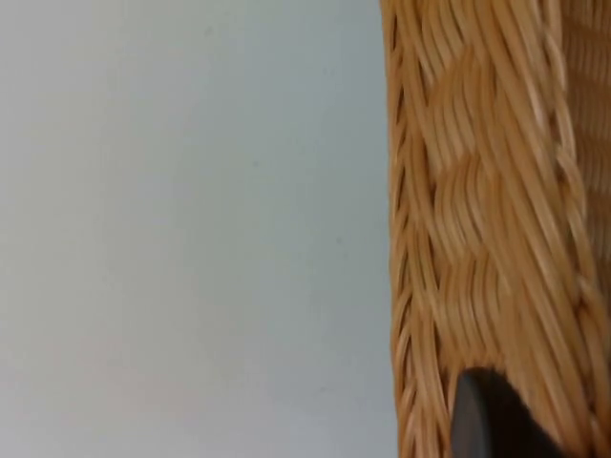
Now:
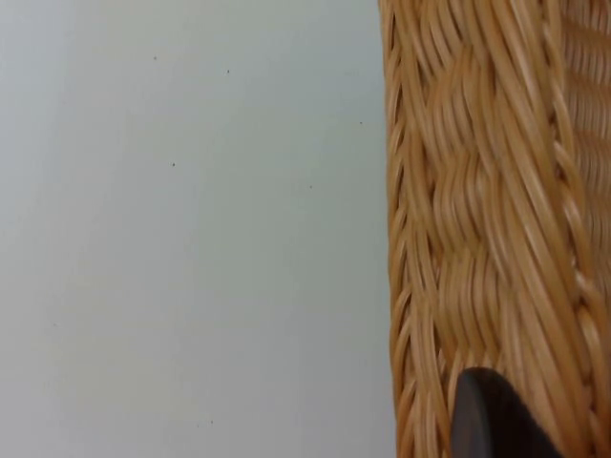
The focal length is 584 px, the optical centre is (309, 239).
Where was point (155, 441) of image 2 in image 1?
out of view
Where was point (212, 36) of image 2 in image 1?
out of view
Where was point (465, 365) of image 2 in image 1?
moved
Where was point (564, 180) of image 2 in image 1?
moved
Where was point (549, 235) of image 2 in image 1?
moved
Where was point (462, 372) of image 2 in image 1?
on the gripper
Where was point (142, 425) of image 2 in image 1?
out of view
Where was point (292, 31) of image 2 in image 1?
out of view
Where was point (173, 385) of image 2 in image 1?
out of view
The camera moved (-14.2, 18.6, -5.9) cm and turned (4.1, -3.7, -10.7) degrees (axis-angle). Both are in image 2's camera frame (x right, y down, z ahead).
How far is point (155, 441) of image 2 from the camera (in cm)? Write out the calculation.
Match in image 1: out of view, so can't triangulate
Depth by eye: about 22.2 cm
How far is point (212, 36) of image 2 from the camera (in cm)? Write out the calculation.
Match in image 1: out of view, so can't triangulate
Depth by eye: about 26.5 cm
